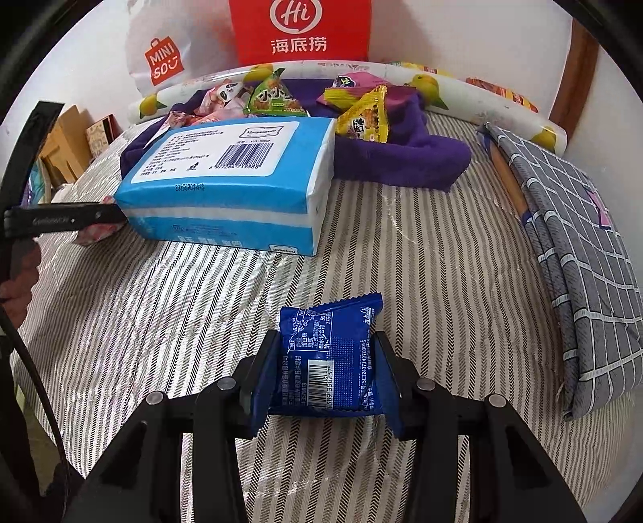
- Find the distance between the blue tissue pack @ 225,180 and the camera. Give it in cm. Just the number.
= 11.6
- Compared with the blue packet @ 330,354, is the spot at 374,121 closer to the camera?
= no
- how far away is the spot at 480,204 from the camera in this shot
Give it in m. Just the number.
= 0.193
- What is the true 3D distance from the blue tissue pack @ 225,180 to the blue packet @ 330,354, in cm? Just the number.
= 10.1
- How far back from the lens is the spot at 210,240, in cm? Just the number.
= 15.9
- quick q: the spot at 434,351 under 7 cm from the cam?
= no
